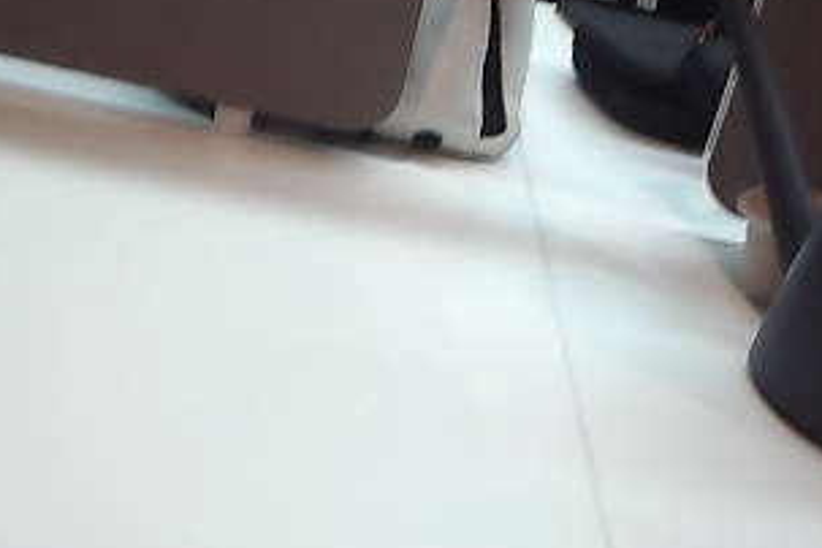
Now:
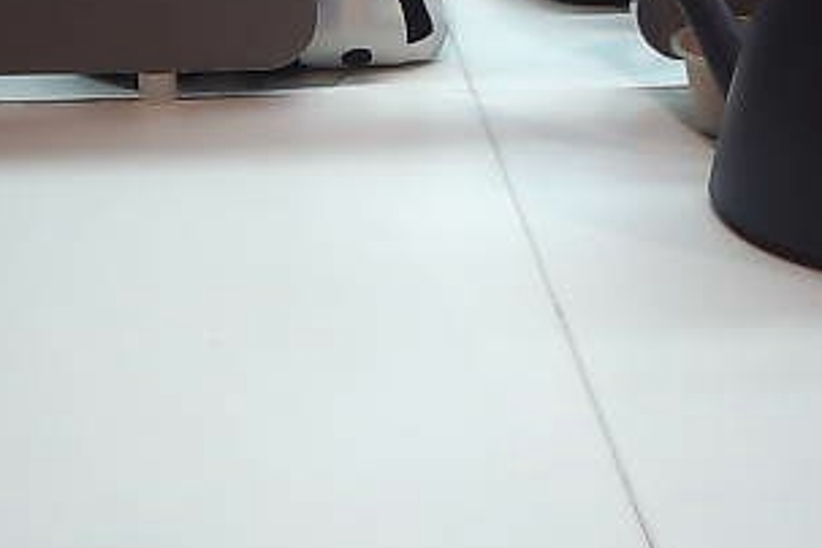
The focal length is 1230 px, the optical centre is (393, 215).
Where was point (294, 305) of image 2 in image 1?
[331, 373]
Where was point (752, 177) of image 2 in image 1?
[799, 355]
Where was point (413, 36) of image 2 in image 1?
[486, 132]
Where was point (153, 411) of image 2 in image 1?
[180, 448]
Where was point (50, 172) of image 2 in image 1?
[116, 182]
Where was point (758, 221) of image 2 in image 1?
[796, 399]
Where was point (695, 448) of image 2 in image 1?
out of view
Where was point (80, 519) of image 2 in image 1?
[94, 542]
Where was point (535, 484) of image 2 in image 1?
out of view
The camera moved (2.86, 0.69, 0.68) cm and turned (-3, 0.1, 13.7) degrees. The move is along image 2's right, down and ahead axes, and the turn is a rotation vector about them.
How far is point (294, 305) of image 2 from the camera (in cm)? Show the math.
Match in image 1: (331, 373)
Lens distortion: small
Without the rotation = (331, 373) rotated by (3, -0.1, -13.7) degrees = (361, 319)
Parallax in x = 361 - 294 = 67 px
Pixels from centre = 361 - 393 = -32 px
Depth = (focal length * move right - pixels from centre * move ahead) / parallax = (1230 * 2.86 - (-32) * 0.68) / 67 = (3517.8 - (-21.76)) / 67 = 3539.56 / 67 = 52.8 cm
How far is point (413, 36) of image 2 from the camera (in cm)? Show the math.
Match in image 1: (486, 132)
Lens distortion: small
Without the rotation = (486, 132) rotated by (3, -0.1, -13.7) degrees = (454, 48)
Parallax in x = 454 - 413 = 41 px
Pixels from centre = 454 - 393 = 61 px
Depth = (focal length * move right - pixels from centre * move ahead) / parallax = (1230 * 2.86 - 61 * 0.68) / 41 = (3517.8 - 41.48) / 41 = 3476.32 / 41 = 84.8 cm
